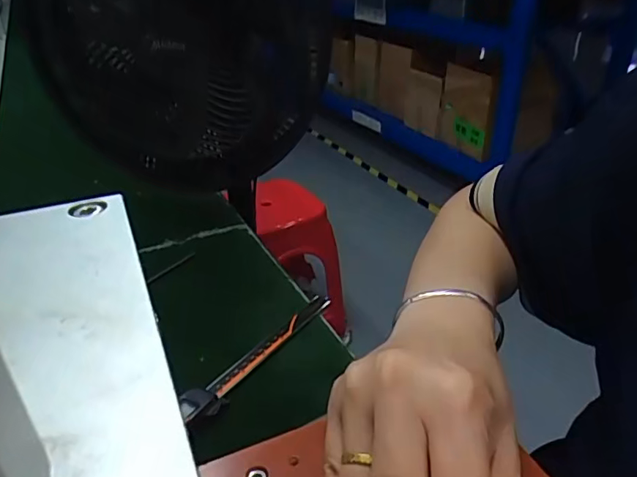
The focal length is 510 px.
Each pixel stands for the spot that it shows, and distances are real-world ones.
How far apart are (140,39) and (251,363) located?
0.337 meters

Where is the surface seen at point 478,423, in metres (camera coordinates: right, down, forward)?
(0.054, 0.062, 0.171)

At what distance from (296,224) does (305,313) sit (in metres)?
0.618

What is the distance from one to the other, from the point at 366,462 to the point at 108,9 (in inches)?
19.52

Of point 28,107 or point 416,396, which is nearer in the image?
point 416,396

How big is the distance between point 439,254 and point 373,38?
1.011 metres

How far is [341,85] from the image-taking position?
149.4 cm

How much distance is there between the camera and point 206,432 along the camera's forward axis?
1.147 ft

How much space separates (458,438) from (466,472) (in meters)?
0.010

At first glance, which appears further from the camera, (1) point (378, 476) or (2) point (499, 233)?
(2) point (499, 233)

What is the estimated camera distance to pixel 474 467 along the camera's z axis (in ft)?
0.544

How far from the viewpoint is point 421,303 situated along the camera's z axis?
0.856ft

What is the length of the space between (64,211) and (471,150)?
1.724 metres

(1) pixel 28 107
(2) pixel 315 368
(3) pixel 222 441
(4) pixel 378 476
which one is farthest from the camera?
(1) pixel 28 107

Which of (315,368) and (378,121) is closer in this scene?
(315,368)

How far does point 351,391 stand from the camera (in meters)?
0.192

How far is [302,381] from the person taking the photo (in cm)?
39.6

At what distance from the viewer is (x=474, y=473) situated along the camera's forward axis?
165mm

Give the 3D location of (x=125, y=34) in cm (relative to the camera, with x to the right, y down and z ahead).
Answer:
(-19.5, -20.6, 51.4)

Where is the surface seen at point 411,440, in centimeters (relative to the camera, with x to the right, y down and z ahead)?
(3.1, 6.7, 17.0)

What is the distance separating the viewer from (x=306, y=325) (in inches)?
17.55

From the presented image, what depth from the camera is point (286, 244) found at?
43.13 inches

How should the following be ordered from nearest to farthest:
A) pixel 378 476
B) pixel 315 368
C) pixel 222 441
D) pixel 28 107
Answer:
pixel 378 476 < pixel 222 441 < pixel 315 368 < pixel 28 107
